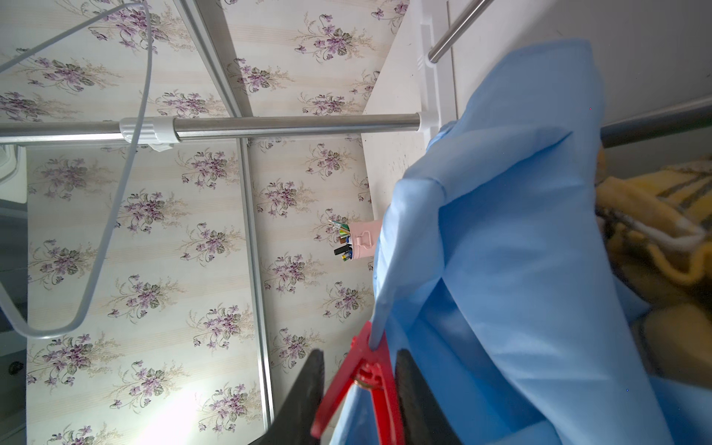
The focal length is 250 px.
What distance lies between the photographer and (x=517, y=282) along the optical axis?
122 millimetres

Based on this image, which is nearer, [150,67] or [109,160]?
[150,67]

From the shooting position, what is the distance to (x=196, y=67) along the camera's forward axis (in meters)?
0.587

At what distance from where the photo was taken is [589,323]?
102 mm

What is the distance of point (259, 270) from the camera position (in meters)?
0.751

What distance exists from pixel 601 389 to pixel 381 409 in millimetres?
86

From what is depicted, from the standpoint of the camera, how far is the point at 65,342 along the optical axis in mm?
648

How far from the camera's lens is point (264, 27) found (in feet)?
1.709

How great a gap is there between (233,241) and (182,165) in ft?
0.887

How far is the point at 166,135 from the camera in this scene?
278 millimetres

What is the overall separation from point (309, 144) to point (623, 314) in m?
0.867

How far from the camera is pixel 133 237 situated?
71.6 cm

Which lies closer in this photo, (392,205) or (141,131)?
(392,205)

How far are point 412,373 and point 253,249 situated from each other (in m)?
0.753

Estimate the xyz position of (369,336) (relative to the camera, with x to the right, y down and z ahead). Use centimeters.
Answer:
(0.4, 4.3, 10.1)

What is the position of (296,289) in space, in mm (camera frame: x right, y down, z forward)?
(-200, 204, 802)

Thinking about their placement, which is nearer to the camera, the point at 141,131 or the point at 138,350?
the point at 141,131

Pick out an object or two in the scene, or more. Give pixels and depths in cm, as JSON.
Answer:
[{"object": "red clothespin", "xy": [365, 378], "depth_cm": 9.0}]
